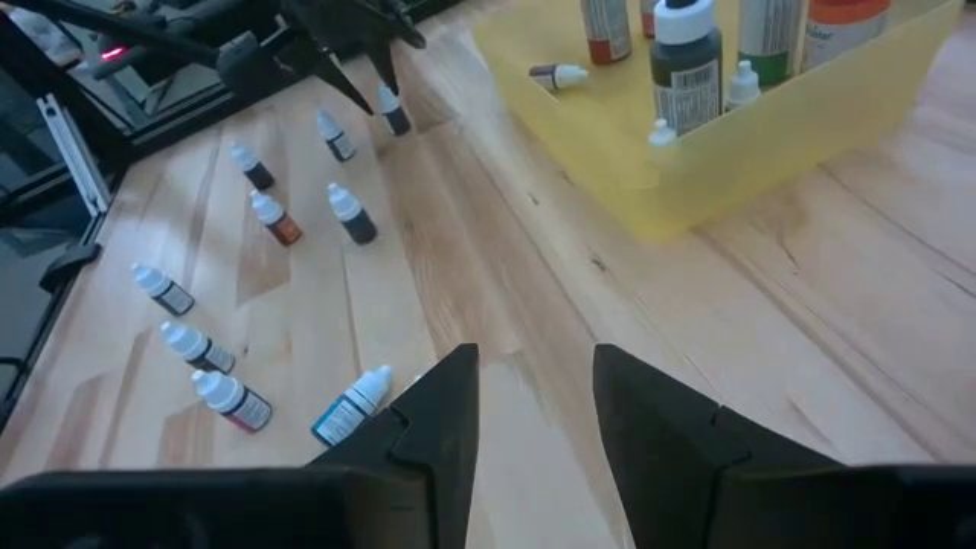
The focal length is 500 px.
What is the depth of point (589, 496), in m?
0.197
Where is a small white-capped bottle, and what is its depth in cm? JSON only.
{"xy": [157, 284], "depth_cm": 35.8}
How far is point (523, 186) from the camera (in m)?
0.345
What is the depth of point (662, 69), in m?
0.253
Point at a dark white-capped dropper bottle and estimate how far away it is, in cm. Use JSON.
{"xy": [343, 200], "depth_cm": 33.6}
